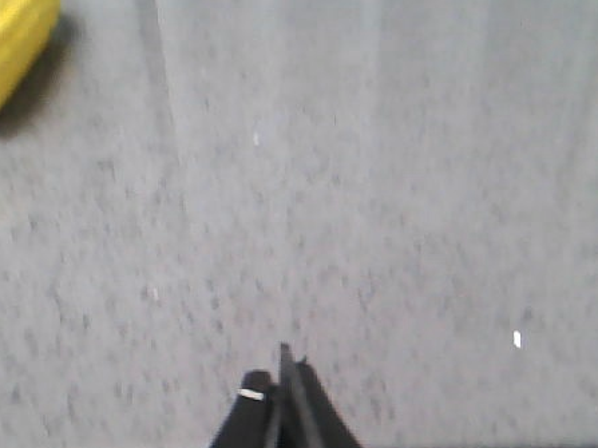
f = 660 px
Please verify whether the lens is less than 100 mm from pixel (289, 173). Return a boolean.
False
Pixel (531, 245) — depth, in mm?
233 mm.
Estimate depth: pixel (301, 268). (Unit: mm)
223 mm.
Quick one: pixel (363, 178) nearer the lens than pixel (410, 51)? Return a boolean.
True
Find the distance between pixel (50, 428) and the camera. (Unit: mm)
170 mm.
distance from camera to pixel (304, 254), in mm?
229 mm.
